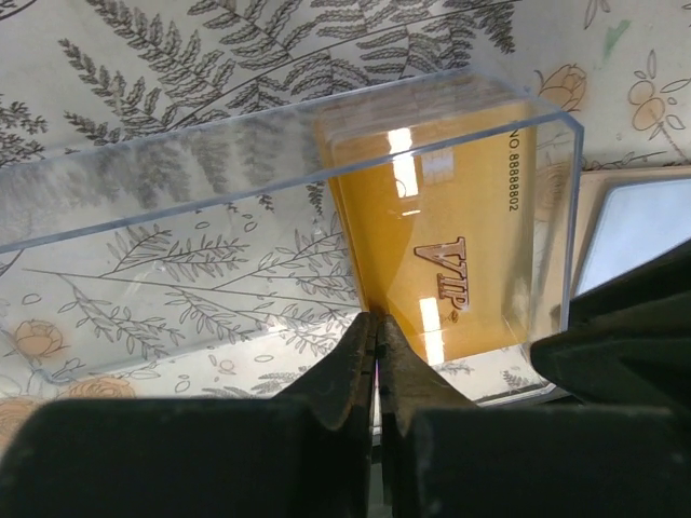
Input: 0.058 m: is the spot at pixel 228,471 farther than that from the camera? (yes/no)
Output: no
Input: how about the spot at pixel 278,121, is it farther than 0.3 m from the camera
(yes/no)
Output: no
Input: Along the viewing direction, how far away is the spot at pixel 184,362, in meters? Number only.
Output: 0.21
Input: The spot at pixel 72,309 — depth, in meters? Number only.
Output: 0.19
